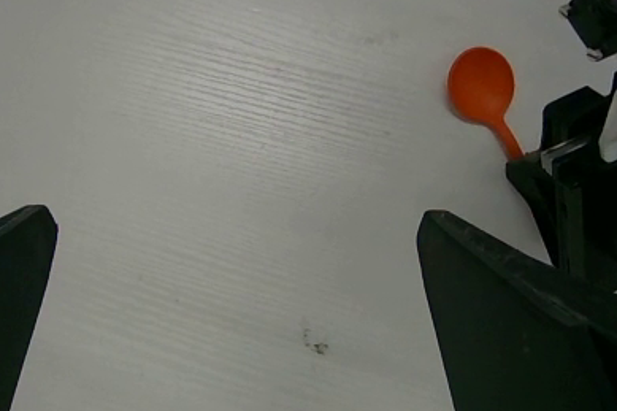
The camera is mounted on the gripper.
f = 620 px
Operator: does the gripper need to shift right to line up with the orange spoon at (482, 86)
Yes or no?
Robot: yes
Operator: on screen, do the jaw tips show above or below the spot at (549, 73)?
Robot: below
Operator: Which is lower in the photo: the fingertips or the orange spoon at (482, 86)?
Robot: the fingertips
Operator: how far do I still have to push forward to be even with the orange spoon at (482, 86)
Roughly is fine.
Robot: 18 centimetres
